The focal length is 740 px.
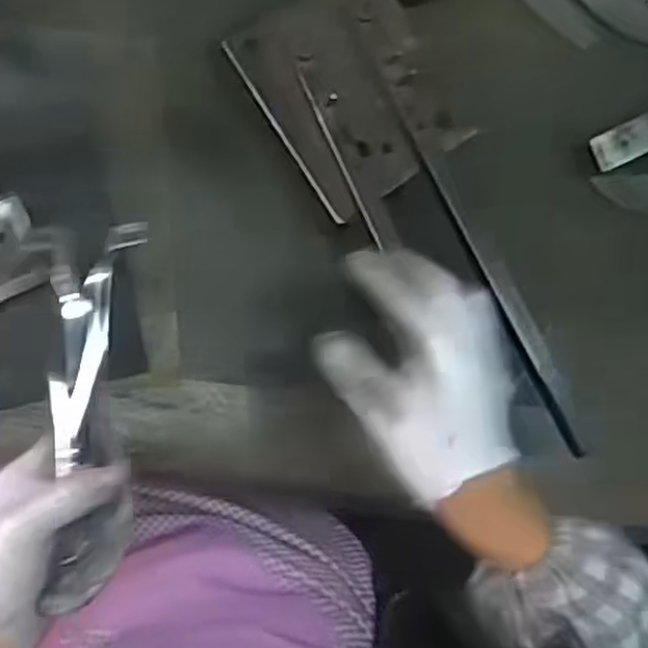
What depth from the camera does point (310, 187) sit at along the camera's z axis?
1.663ft

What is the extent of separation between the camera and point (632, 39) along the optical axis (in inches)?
25.26

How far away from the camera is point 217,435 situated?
49.5 cm

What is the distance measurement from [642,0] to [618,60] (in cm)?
6.7

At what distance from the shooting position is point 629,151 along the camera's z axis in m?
0.616

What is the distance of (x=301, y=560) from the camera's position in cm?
47.5

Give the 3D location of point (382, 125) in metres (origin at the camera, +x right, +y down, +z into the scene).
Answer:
(0.029, -0.127, 0.524)

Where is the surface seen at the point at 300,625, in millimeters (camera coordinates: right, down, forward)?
(-17, 176, 426)

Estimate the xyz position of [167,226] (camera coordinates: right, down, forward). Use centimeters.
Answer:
(-10.6, -6.3, 48.1)

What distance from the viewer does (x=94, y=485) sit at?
341 mm

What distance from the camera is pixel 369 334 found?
0.436 m

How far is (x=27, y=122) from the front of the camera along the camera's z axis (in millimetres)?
457

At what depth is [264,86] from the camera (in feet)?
1.623

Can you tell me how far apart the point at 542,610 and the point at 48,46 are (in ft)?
1.423

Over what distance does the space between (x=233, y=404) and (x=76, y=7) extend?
276 mm

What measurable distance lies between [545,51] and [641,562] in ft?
1.209

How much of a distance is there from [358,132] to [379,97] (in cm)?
2.6
